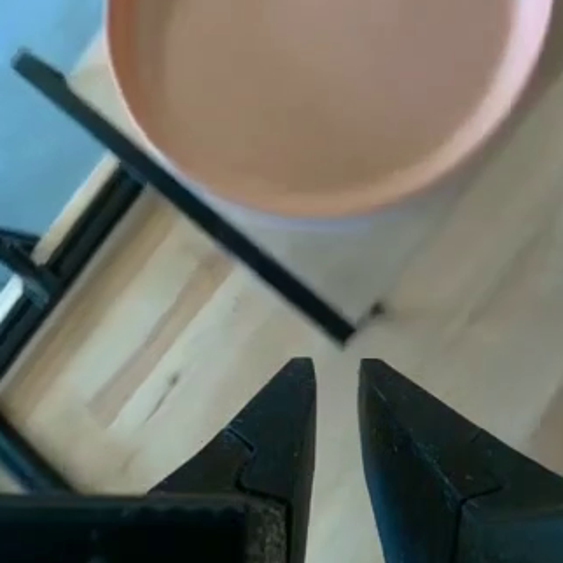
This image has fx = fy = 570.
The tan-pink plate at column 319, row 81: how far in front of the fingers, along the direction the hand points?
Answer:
17.5 centimeters
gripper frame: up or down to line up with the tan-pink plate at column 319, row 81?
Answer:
up
